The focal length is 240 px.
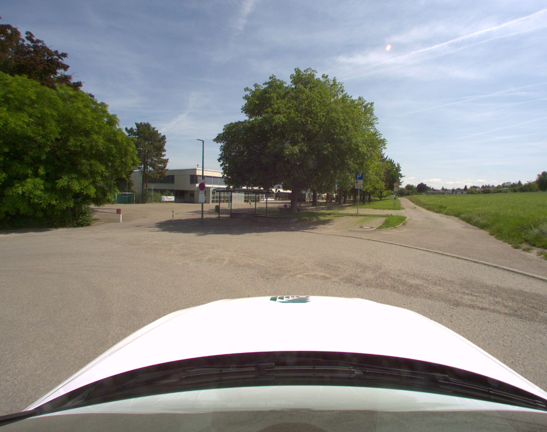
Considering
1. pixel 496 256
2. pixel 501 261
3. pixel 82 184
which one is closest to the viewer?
pixel 501 261

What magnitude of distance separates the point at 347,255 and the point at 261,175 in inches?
366

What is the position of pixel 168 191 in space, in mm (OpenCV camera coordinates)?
(-27214, -6482, 64551)

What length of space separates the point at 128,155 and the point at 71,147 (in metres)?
3.54

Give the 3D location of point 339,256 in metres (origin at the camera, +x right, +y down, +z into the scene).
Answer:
(1.89, 1.11, 6.81)

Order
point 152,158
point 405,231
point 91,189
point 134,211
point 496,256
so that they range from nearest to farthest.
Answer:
point 496,256, point 405,231, point 91,189, point 134,211, point 152,158

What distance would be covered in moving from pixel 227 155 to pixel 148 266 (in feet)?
44.3

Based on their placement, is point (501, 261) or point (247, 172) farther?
point (247, 172)

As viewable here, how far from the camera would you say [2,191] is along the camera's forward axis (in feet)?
48.5

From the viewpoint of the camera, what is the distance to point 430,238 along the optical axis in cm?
920

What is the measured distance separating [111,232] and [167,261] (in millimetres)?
10213

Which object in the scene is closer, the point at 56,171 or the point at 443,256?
the point at 443,256

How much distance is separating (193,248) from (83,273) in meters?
3.29

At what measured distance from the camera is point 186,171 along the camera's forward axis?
5940 cm

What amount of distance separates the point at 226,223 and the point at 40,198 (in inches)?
421

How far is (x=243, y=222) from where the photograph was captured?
59.7ft

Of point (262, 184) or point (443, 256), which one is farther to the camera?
point (262, 184)

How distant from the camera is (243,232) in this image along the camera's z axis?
13.2 metres

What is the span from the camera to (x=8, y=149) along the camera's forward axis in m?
12.9

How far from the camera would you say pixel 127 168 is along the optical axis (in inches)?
719

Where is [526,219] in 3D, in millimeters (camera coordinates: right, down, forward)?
(9580, 129, 8664)

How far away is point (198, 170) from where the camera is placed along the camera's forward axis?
5735 centimetres

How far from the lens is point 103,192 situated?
19.2m
